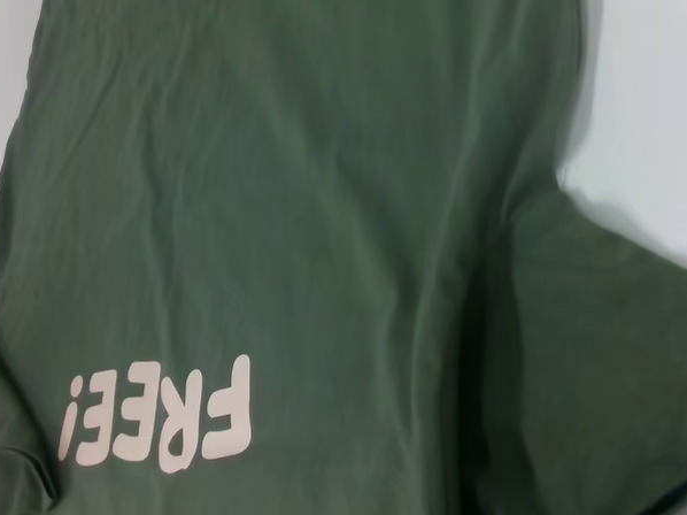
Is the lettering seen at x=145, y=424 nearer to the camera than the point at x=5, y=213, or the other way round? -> The lettering seen at x=145, y=424
